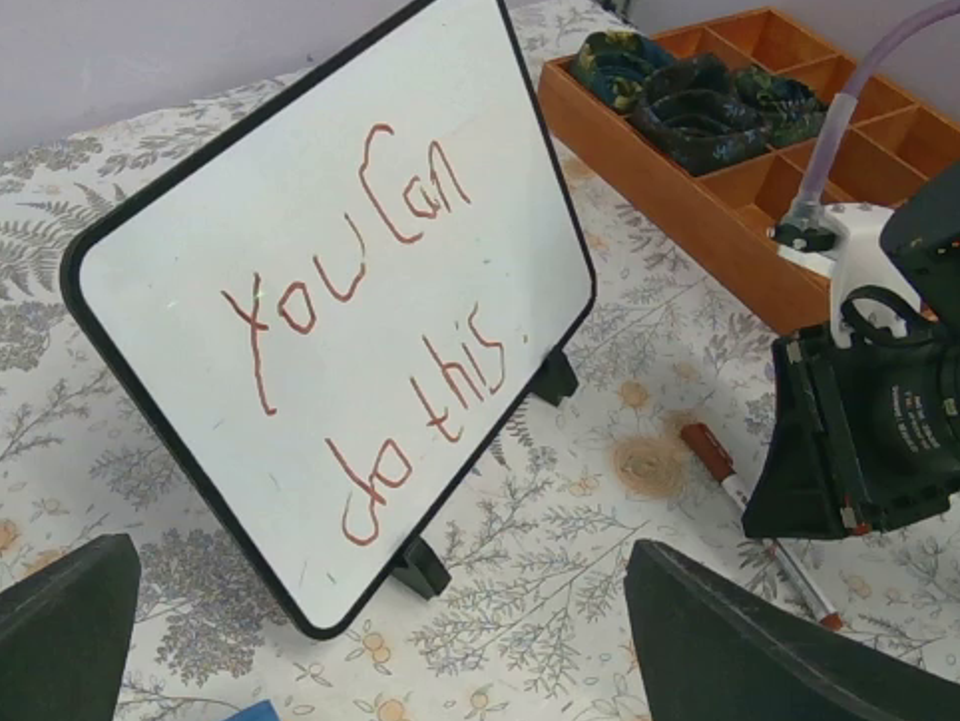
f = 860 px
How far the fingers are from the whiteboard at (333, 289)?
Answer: 25.1 cm.
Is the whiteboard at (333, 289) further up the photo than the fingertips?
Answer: Yes.
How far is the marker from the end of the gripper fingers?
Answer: 40.7 cm.
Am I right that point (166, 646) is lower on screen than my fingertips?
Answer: Yes.
